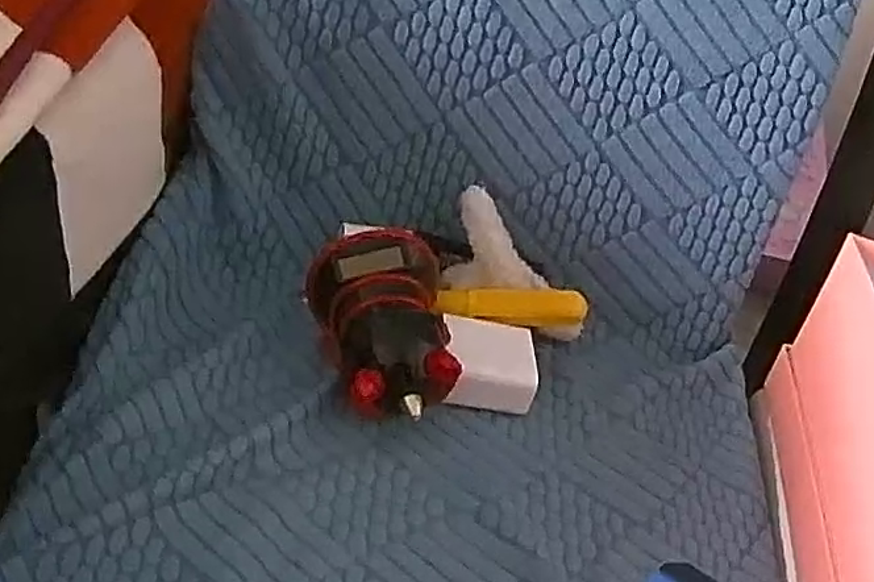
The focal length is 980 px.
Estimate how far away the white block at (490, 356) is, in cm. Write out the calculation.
Real size ≈ 5.0 cm
Endpoints: (482, 409), (496, 323)
Size in the image = sqrt((496 - 482)^2 + (409 - 323)^2) = 87 px
Depth = focal length * real size / size in the image = 980 * 5.0 / 87 = 56.3 cm
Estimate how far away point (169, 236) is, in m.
0.548
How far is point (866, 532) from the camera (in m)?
0.413
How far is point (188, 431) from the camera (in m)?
0.481
